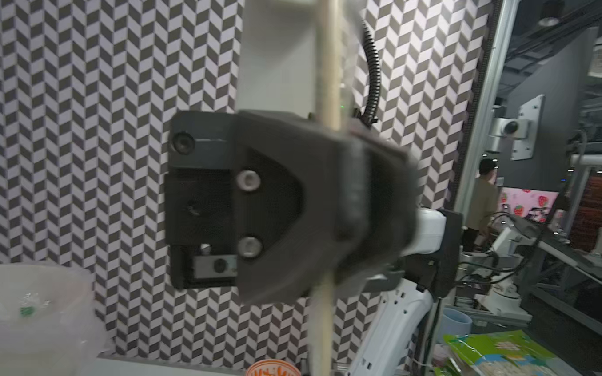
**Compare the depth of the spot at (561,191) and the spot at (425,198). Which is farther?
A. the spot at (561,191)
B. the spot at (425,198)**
B

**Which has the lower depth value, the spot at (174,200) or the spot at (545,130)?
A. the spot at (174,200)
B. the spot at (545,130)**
A

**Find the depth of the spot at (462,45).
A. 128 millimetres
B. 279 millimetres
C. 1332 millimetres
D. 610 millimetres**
D

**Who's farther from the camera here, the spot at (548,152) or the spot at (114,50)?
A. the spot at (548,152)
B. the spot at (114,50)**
B

